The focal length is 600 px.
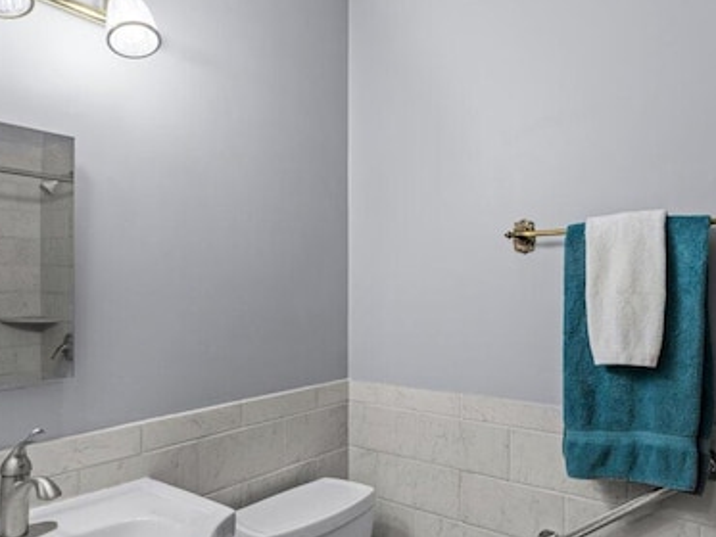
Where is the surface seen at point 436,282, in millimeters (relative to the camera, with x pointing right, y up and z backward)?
(241, -44, -1813)

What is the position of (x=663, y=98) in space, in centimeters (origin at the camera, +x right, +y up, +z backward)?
(73, 41, -141)

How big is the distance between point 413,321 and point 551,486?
607 mm

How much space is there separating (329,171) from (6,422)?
3.81 feet

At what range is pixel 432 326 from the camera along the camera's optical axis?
5.97ft

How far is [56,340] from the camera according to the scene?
129cm

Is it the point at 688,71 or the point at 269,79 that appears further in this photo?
the point at 269,79

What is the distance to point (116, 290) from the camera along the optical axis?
4.64ft

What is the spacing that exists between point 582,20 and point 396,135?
0.63m

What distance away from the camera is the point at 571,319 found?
145 cm

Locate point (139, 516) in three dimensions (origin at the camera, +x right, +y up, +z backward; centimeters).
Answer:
(-45, -51, -124)

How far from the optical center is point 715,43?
4.40 ft

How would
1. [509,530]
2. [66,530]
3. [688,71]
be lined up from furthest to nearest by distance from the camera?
[509,530] > [688,71] > [66,530]

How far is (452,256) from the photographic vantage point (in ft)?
5.84

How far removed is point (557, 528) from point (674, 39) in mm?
1247

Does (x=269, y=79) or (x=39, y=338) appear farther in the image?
(x=269, y=79)

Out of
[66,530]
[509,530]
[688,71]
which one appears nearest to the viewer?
[66,530]

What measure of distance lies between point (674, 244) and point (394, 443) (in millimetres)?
1031

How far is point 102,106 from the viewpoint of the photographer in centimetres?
139

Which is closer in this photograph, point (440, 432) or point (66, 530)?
point (66, 530)

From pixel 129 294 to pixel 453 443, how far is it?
3.27 ft

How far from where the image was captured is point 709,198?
135 cm

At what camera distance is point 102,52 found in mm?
1379
